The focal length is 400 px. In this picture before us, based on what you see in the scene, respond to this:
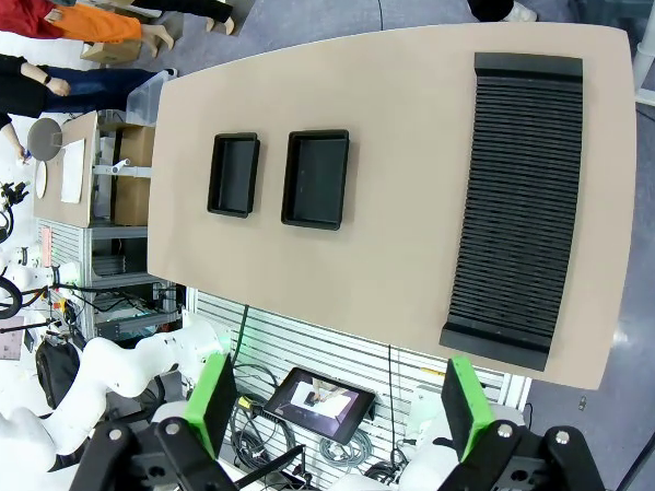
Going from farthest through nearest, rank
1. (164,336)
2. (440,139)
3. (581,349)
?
(164,336), (440,139), (581,349)

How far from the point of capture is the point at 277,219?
840 mm

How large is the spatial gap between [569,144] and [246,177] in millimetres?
670

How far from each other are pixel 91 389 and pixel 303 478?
2.102ft

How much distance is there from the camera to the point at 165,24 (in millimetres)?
2509

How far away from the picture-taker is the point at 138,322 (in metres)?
2.084

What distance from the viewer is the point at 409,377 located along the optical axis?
0.823m

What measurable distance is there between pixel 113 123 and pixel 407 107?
2.085m

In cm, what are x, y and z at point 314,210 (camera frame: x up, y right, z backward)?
(7.0, -2.6, -78.3)

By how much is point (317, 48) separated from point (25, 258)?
2.500 m

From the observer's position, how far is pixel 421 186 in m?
0.661

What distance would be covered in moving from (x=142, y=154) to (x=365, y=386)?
1.859m

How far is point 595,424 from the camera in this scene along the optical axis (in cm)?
120.4

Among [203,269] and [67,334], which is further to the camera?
[67,334]

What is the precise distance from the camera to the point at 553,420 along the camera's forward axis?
4.266ft

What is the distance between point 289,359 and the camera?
1.014 meters

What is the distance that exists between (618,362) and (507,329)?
107.9cm

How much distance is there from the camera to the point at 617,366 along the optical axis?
1.168 meters

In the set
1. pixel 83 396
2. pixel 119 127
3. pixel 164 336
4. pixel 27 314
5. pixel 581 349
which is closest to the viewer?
pixel 581 349

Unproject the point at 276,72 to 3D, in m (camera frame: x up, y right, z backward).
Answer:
(0.394, -0.118, -0.829)

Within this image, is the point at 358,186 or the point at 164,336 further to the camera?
the point at 164,336

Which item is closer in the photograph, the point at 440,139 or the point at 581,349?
the point at 581,349

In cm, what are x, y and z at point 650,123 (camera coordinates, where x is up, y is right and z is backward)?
(47.0, 120.4, -105.3)
